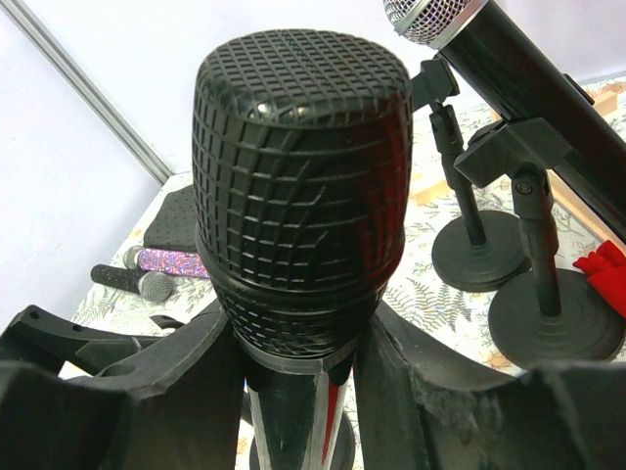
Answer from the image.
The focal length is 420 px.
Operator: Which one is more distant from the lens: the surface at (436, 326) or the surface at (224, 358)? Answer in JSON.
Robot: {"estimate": "surface at (436, 326)"}
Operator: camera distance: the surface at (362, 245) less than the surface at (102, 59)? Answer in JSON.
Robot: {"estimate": true}
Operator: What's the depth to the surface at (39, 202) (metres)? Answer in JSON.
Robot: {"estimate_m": 0.81}
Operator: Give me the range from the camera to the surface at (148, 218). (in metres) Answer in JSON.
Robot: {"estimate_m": 0.93}
